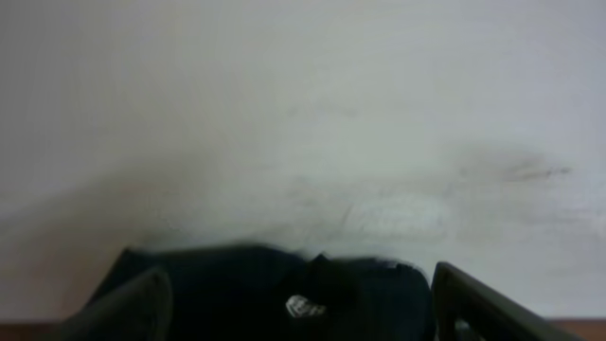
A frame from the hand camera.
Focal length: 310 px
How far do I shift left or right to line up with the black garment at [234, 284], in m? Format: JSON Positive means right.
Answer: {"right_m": -0.046}
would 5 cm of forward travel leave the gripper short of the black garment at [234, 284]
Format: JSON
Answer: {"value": true}
